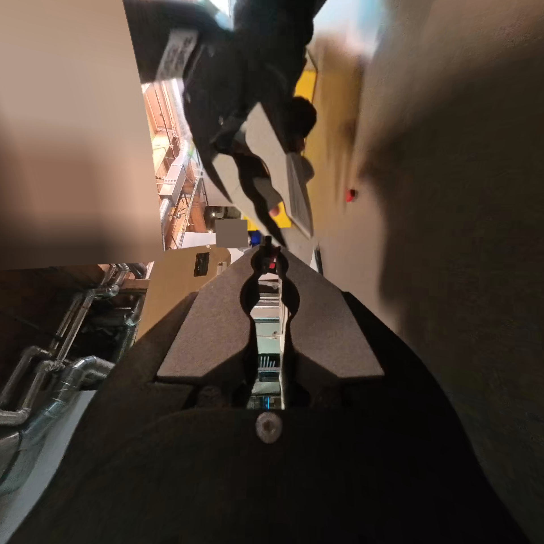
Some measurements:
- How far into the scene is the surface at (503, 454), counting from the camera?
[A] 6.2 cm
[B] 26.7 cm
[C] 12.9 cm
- A
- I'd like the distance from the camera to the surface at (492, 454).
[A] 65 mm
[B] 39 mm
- A
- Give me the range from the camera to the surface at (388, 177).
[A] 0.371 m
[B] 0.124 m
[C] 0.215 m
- B
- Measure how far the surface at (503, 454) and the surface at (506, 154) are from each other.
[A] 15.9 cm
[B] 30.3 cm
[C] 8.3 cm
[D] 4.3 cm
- C
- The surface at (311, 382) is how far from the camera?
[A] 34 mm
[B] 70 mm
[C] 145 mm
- B
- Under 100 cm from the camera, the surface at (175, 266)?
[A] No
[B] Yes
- B
